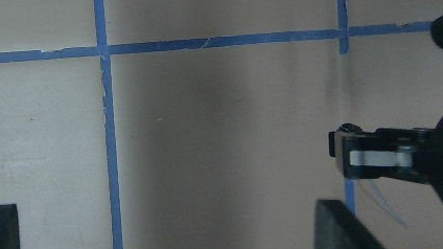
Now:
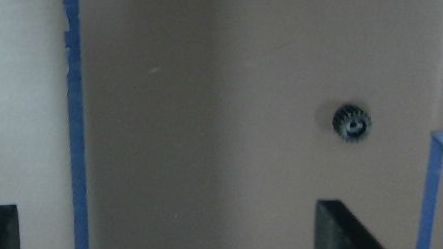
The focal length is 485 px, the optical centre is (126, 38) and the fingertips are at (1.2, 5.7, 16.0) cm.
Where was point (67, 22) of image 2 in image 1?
[104, 91]
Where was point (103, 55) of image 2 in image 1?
[128, 111]
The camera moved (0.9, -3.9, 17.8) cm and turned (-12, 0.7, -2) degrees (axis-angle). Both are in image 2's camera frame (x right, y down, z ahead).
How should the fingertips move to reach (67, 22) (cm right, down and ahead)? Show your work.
Match in image 1: (104, 91)
Lens distortion: small
Corrected for the turn = (104, 91) rotated by (12, -0.7, 2) degrees = (98, -12)
Parallax in y = -12 - 22 = -34 px
Pixels from centre = -12 - 38 = -50 px
Depth = (focal length × move down - pixels from centre × move ahead) / parallax = (485 × (-3.9) - (-50) × 17.8) / (-34) = (-1891.5 - (-890)) / (-34) = -1001.5 / (-34) = 29.5 cm
Right of the camera = (x - centre x) × depth / focal length = (67 - 126) × 29.5 / 485 = -3.6 cm
Down from the camera = (y - centre y) × depth / focal length = (22 - 38) × 29.5 / 485 = -1.0 cm
From the fingertips = (right, down, depth) - fingertips = (-3.6, -1.0, 29.5) - (1.2, 5.7, 16.0) = (-4.8, -6.7, 13.5) cm
If I closed now, would that point be between the fingertips? no
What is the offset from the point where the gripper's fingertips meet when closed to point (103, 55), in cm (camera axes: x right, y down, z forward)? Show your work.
Match in image 1: (128, 111)
Lens distortion: small
Corrected for the turn = (128, 111) rotated by (12, -0.7, 2) degrees = (121, 9)
Parallax in y = 9 - 55 = -46 px
Pixels from centre = 9 - 38 = -29 px
Depth = (focal length × move down - pixels from centre × move ahead) / parallax = (485 × (-3.9) - (-29) × 17.8) / (-46) = (-1891.5 - (-516.2)) / (-46) = -1375.3 / (-46) = 29.9 cm
Right of the camera = (x - centre x) × depth / focal length = (103 - 126) × 29.9 / 485 = -1.4 cm
Down from the camera = (y - centre y) × depth / focal length = (55 - 38) × 29.9 / 485 = 1.0 cm
From the fingertips = (right, down, depth) - fingertips = (-1.4, 1.0, 29.9) - (1.2, 5.7, 16.0) = (-2.6, -4.7, 13.9) cm
If I closed now, would that point be between the fingertips? no
